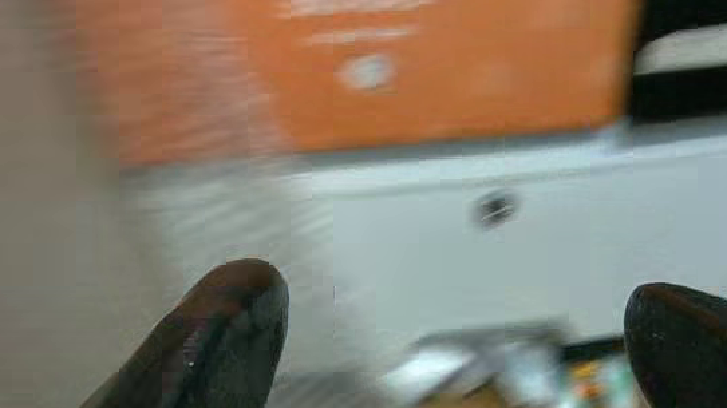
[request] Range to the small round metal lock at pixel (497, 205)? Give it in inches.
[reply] Seen from the camera, the small round metal lock at pixel (497, 205) lies at a depth of 13.3 inches.
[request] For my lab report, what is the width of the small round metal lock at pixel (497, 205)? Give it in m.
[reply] Edge to edge, the small round metal lock at pixel (497, 205) spans 0.025 meters.
